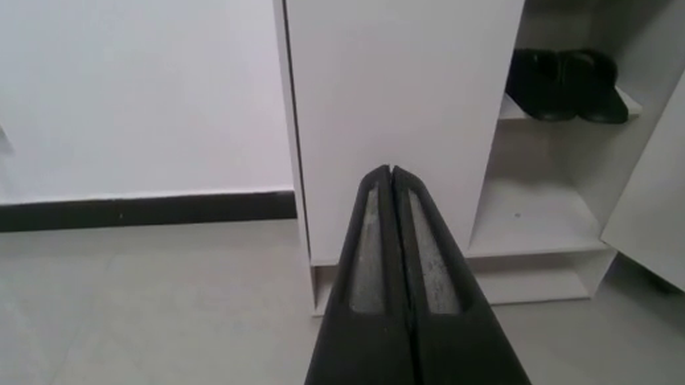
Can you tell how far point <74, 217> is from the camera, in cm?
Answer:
72.0
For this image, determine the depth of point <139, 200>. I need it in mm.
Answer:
710
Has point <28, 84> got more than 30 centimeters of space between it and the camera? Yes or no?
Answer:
yes
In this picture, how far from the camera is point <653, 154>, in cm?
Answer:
45.8
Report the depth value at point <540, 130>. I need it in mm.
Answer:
687
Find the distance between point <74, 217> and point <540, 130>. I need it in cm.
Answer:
77.2
